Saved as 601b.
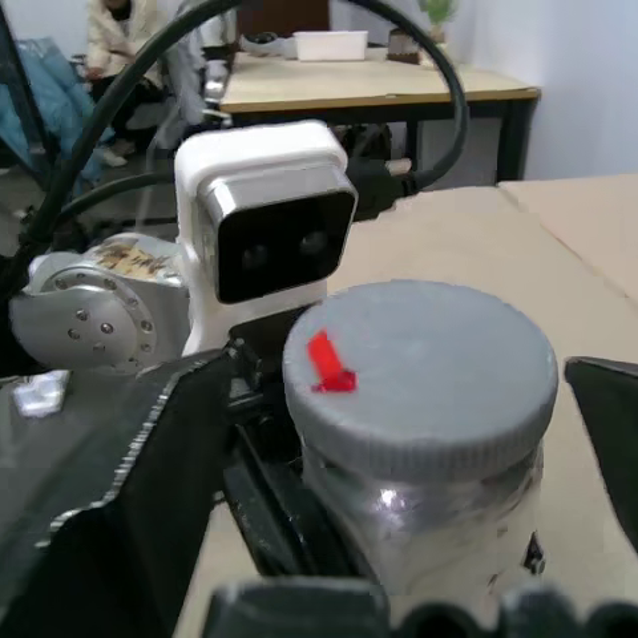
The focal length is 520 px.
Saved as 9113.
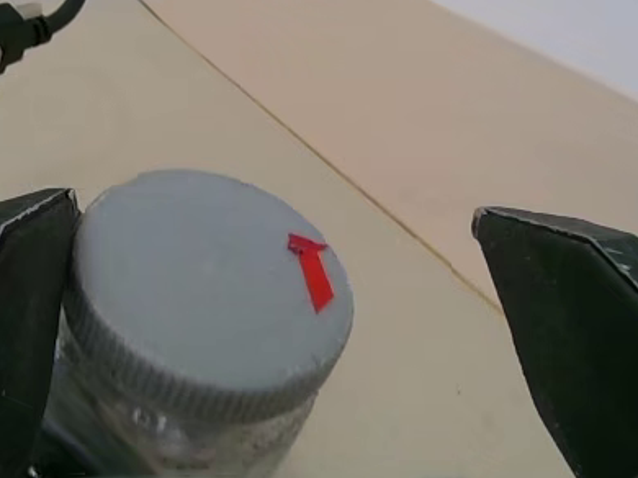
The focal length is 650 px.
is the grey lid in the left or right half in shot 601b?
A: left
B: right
B
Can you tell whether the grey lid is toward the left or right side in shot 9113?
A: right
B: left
B
